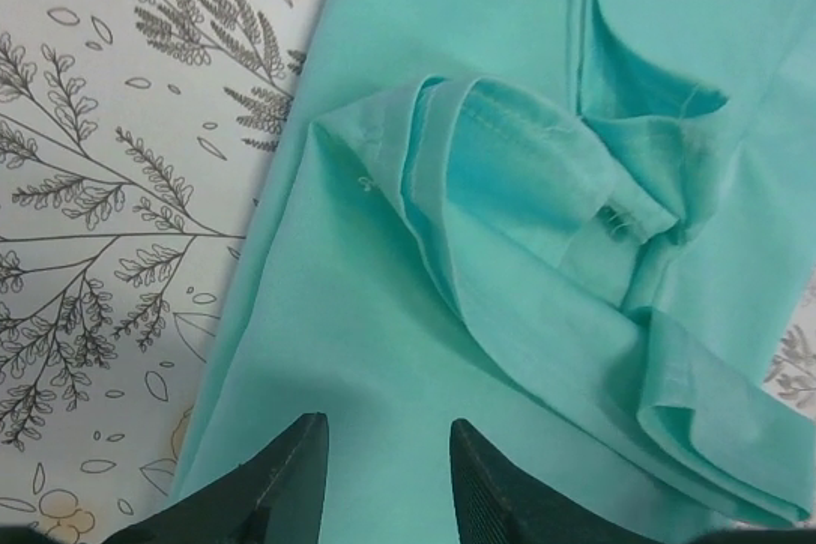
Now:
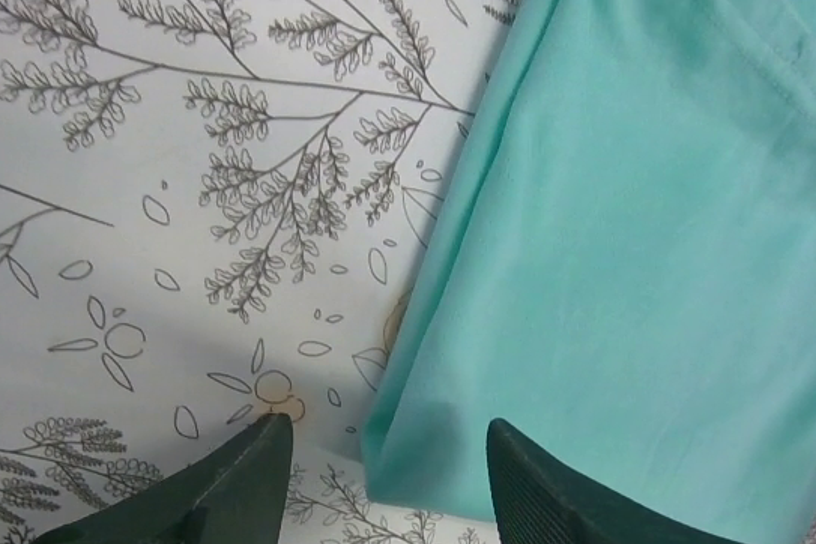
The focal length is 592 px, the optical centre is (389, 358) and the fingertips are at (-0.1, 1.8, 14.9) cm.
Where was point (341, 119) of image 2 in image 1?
[99, 262]
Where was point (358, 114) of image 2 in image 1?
[117, 256]
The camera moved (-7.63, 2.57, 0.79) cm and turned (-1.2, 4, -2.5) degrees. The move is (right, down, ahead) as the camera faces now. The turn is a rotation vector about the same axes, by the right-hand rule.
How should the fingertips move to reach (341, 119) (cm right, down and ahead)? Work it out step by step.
In image 1: (99, 262)
Lens distortion: small
Corrected for the turn = (99, 262) rotated by (1.2, -4, 2.5) degrees = (50, 231)
Parallax in x = 50 − 341 = -291 px
Pixels from centre = 50 − 389 = -339 px
Depth = (focal length × move right − pixels from centre × move ahead) ÷ parallax = (592 × (-7.63) − (-339) × 0.79) ÷ (-291) = (-4516.96 − (-267.81)) ÷ (-291) = -4249.15 ÷ (-291) = 14.6 cm
Right of the camera = (x − centre x) × depth ÷ focal length = (341 − 389) × 14.6 ÷ 592 = -1.2 cm
Down from the camera = (y − centre y) × depth ÷ focal length = (119 − 358) × 14.6 ÷ 592 = -5.9 cm
Offset = (right, down, depth) − fingertips = (-1.2, -5.9, 14.6) − (-0.1, 1.8, 14.9) = (-1.1, -7.7, -0.3) cm
Is that point where the fingertips would close? no
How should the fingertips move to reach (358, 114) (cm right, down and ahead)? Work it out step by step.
In image 1: (117, 256)
Lens distortion: small
Corrected for the turn = (117, 256) rotated by (1.2, -4, 2.5) degrees = (69, 226)
Parallax in x = 69 − 358 = -289 px
Pixels from centre = 69 − 389 = -320 px
Depth = (focal length × move right − pixels from centre × move ahead) ÷ parallax = (592 × (-7.63) − (-320) × 0.79) ÷ (-289) = (-4516.96 − (-252.8)) ÷ (-289) = -4264.16 ÷ (-289) = 14.8 cm
Right of the camera = (x − centre x) × depth ÷ focal length = (358 − 389) × 14.8 ÷ 592 = -0.8 cm
Down from the camera = (y − centre y) × depth ÷ focal length = (114 − 358) × 14.8 ÷ 592 = -6.1 cm
Offset = (right, down, depth) − fingertips = (-0.8, -6.1, 14.8) − (-0.1, 1.8, 14.9) = (-0.7, -7.9, -0.1) cm
Is that point where the fingertips would close? no
